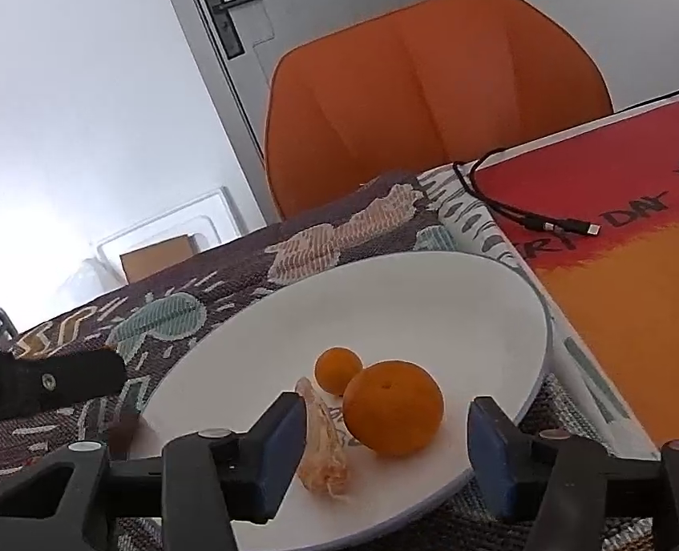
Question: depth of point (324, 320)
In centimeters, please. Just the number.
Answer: 35.0

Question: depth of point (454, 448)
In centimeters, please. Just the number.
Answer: 23.3

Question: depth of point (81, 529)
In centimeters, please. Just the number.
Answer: 6.7

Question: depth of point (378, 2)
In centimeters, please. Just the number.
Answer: 162.6

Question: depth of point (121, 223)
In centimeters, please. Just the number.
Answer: 182.4

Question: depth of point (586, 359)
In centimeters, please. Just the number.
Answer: 26.0

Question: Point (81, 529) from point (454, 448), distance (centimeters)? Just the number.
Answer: 18.8

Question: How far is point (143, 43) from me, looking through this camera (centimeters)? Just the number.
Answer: 161.6

